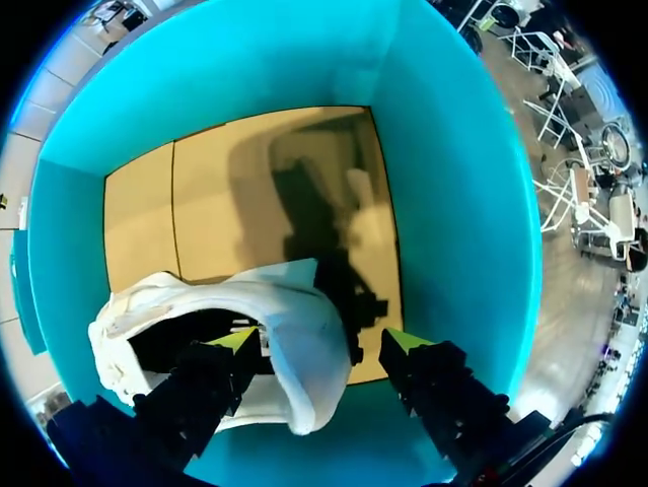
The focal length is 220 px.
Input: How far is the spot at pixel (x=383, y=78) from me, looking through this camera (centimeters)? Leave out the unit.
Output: 13.2
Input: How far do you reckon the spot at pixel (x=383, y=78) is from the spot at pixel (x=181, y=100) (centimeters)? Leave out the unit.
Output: 17.1
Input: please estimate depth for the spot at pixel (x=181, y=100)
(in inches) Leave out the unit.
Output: 4.8
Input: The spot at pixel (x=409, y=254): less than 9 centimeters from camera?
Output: No
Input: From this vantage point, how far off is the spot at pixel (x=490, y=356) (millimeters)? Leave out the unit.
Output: 65
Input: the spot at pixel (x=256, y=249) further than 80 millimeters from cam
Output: Yes
